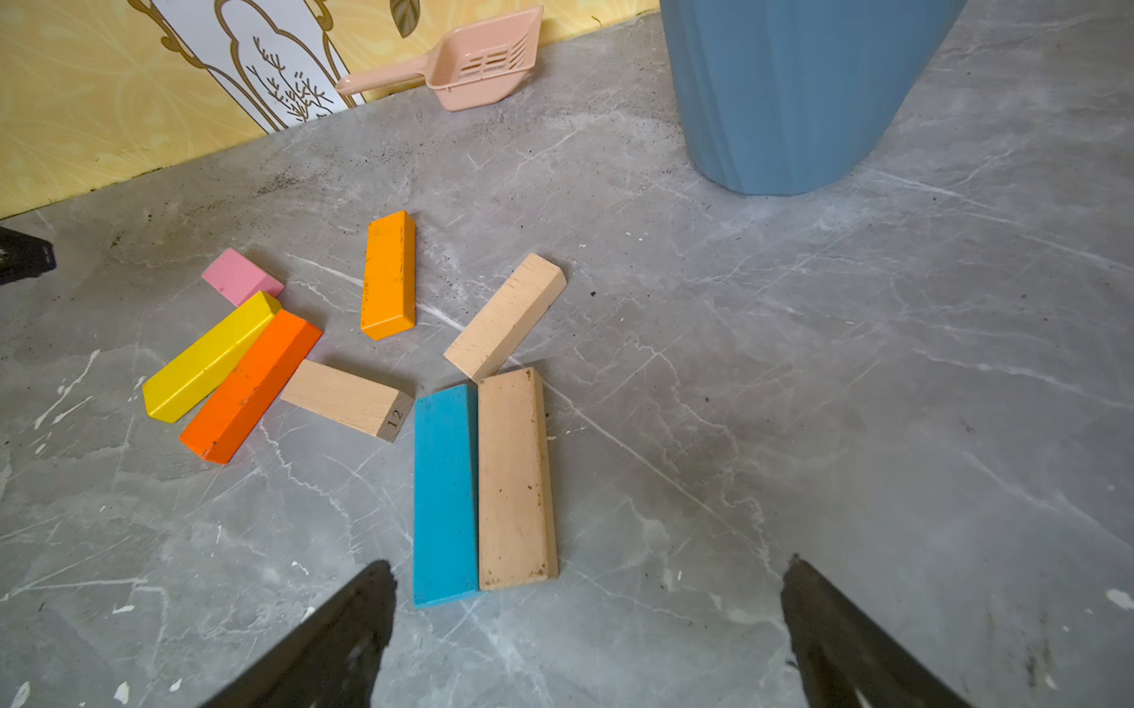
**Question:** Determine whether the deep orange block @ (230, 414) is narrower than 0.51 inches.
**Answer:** No.

